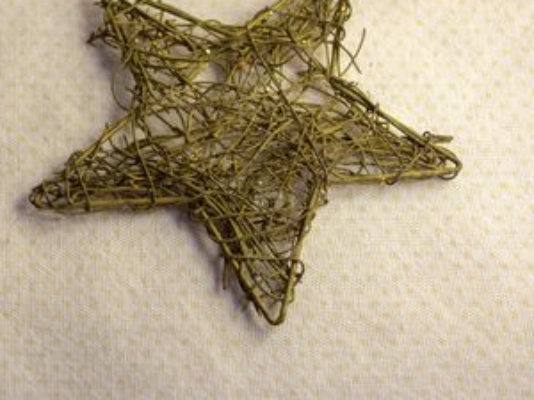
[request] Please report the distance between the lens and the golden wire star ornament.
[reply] 0.292 metres
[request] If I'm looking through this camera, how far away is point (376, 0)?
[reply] 0.309 metres
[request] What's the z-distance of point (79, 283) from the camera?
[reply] 0.290 metres
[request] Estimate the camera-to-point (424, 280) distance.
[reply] 0.291 metres
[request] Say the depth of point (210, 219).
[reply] 0.286 metres
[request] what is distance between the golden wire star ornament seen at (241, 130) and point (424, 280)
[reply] 0.053 metres
